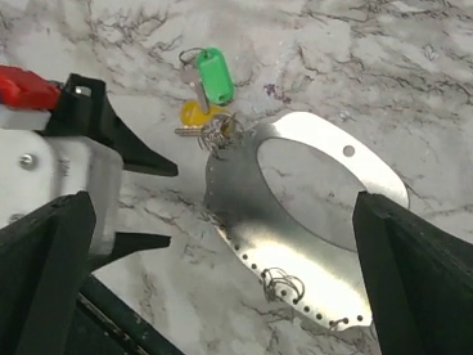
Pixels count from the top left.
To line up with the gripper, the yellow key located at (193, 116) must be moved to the right in this image.
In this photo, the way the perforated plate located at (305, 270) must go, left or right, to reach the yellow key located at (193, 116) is left.
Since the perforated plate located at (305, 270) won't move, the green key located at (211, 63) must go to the right in the image to meet it.
